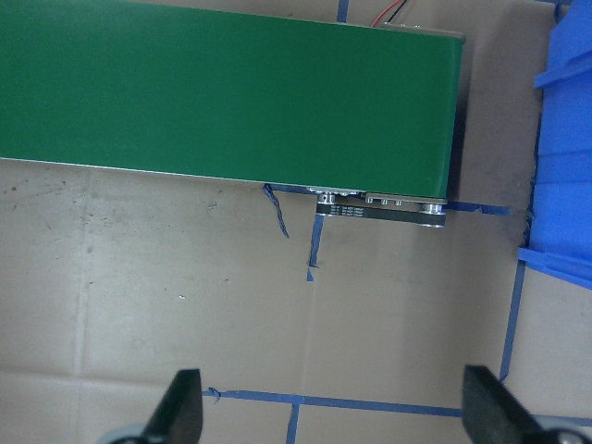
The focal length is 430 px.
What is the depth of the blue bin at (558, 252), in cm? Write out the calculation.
Physical size ≈ 26.3 cm
Edges: (555, 28), (555, 276)
Size in pixels = 276 - 28 = 248 px
Distance = focal length · physical size / size in pixels = 430 · 26.3 / 248 = 45.6 cm
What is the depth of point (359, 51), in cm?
39.7
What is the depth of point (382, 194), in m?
0.41
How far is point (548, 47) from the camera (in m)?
0.47
